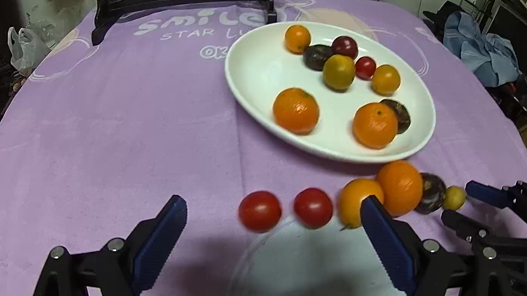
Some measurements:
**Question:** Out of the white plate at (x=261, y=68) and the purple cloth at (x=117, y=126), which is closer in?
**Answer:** The purple cloth

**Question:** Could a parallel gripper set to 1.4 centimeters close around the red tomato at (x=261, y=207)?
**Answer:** No

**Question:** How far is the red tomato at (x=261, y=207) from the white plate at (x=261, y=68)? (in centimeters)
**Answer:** 18.2 centimeters

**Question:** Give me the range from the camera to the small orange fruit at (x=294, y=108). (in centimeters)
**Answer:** 19.9 centimeters

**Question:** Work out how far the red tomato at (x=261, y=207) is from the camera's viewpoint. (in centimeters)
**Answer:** 15.3 centimeters

